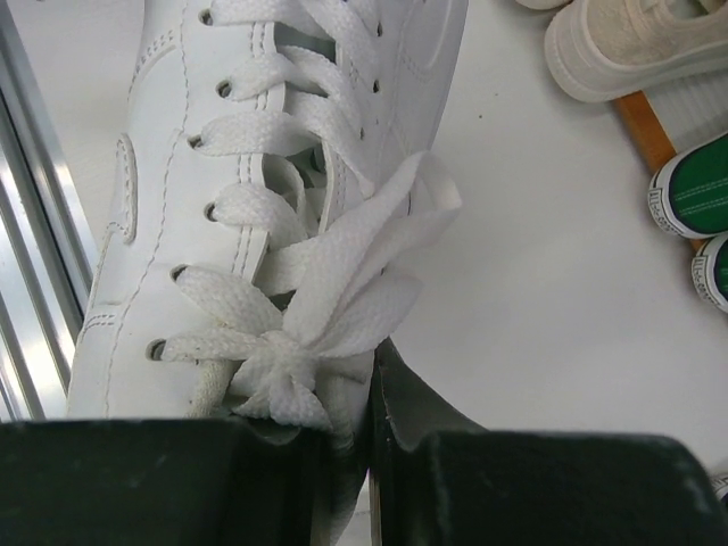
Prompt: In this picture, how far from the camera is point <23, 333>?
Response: Approximately 35 cm.

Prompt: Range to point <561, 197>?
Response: Approximately 37 cm.

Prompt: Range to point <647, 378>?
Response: Approximately 37 cm.

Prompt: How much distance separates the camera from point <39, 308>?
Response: Approximately 35 cm.

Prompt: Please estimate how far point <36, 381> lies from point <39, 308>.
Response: Approximately 6 cm.

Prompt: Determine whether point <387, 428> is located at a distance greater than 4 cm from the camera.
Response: Yes.

